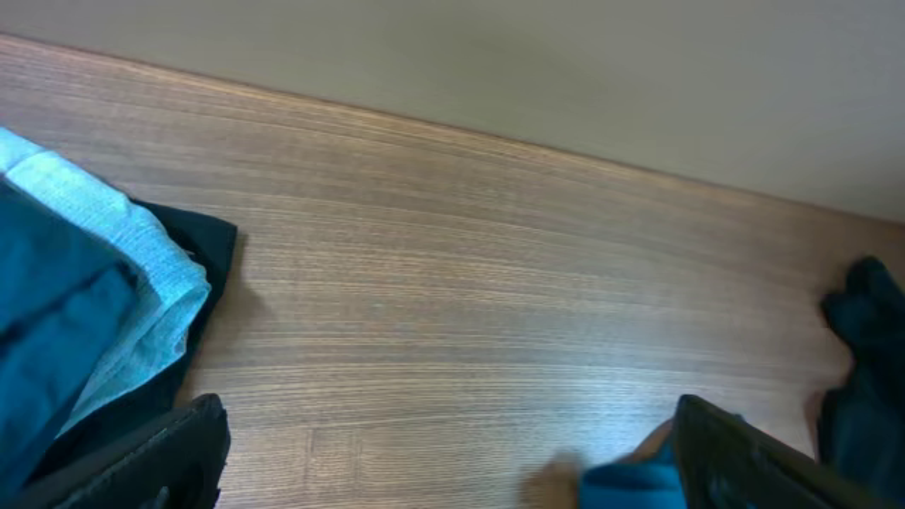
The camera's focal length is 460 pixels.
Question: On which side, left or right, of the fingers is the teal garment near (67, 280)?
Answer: Left

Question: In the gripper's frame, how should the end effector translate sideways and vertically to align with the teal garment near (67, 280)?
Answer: 7.3 inches to the left, then 1.4 inches down

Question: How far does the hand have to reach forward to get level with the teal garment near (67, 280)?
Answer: 4.7 inches

